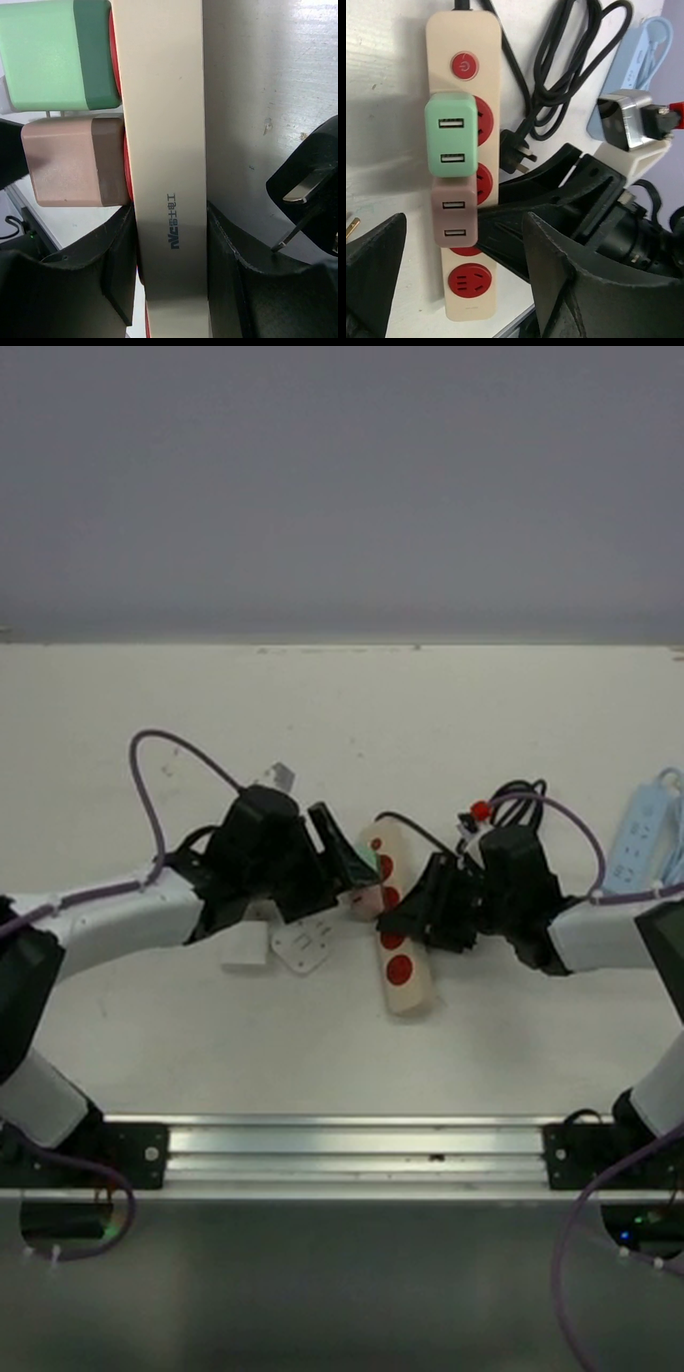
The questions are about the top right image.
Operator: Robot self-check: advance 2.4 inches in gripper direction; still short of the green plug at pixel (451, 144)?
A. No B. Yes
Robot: A. No
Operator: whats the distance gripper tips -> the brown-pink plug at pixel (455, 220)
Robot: 0.5 inches
